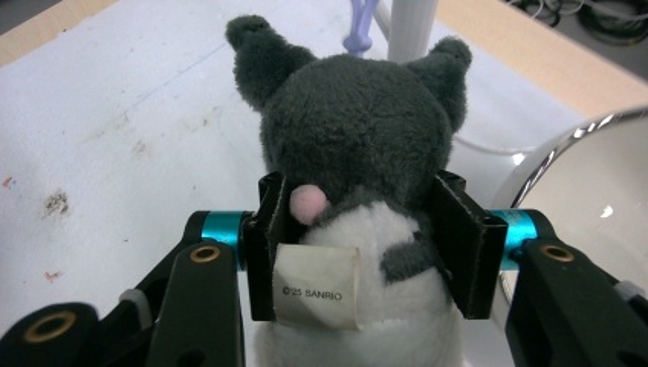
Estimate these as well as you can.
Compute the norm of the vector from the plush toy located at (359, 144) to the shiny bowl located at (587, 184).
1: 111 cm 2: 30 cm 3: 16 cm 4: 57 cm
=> 3
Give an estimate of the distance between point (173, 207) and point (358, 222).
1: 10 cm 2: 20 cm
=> 2
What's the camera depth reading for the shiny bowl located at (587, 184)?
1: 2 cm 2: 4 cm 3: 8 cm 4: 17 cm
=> 4
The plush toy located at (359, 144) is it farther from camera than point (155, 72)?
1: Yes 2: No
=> 2
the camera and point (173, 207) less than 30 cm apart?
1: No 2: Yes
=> 2
